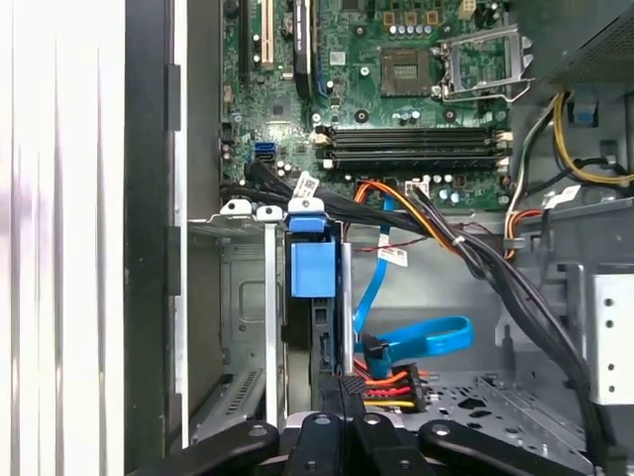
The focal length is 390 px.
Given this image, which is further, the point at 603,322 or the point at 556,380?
the point at 556,380

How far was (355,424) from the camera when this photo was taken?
0.384 ft

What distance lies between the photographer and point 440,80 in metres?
0.332

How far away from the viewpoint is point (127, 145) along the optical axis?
0.176 meters

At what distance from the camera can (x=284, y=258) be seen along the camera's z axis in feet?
0.638

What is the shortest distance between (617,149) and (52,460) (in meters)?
0.569

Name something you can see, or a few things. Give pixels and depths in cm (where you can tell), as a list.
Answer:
- disk (314, 297): 19.3 cm
- blue cable (415, 337)

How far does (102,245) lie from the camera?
354 mm

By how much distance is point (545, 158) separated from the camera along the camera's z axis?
33.8 cm

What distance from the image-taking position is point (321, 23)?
13.30 inches

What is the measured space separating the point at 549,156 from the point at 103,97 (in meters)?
0.403

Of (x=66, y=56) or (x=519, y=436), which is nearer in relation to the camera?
(x=519, y=436)

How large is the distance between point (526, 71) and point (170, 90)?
10.77 inches

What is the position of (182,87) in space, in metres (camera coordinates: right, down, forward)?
(-0.062, -0.072, 0.183)

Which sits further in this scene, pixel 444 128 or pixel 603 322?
pixel 444 128

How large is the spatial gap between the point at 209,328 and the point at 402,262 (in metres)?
0.153

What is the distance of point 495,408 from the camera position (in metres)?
0.283

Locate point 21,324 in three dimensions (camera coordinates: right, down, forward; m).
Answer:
(-0.265, 0.074, 0.351)
